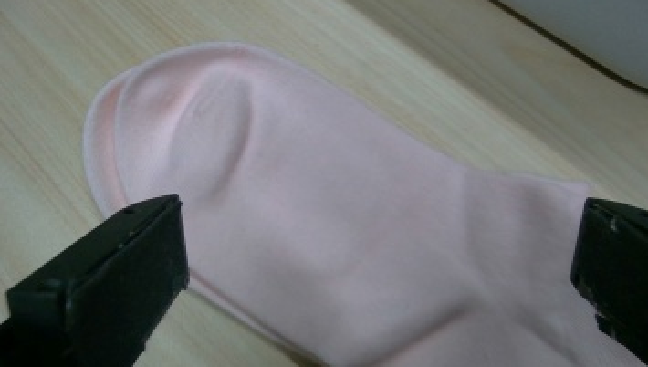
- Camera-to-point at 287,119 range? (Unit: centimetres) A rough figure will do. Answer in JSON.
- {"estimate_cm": 15}
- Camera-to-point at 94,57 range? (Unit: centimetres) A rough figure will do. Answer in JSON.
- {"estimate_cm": 17}
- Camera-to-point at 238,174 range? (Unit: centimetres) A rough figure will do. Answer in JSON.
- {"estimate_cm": 15}
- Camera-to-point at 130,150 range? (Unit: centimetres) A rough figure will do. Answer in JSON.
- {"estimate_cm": 15}
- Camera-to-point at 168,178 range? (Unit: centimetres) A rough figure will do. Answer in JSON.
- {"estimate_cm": 14}
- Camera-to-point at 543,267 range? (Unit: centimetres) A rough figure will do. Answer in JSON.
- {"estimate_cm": 13}
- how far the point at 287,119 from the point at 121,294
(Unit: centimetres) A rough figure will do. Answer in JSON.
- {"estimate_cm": 10}
